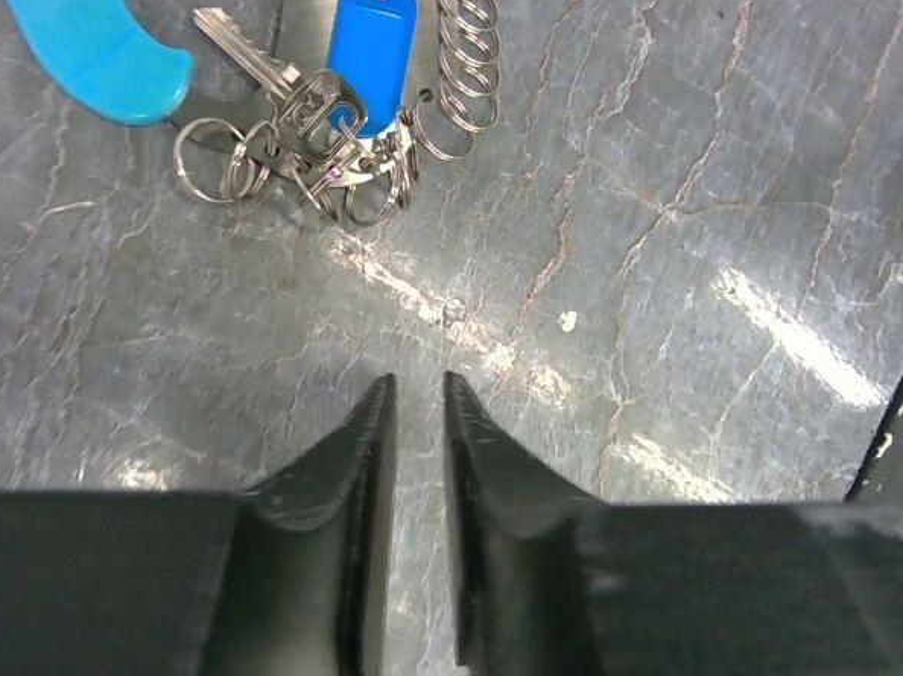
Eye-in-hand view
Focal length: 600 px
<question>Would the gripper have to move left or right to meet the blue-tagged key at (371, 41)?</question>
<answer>Hmm, left.</answer>
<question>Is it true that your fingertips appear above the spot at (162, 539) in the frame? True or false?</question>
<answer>True.</answer>
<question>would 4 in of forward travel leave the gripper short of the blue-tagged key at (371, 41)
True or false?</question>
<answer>false</answer>
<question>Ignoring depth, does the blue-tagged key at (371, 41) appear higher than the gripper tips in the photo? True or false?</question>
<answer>True.</answer>
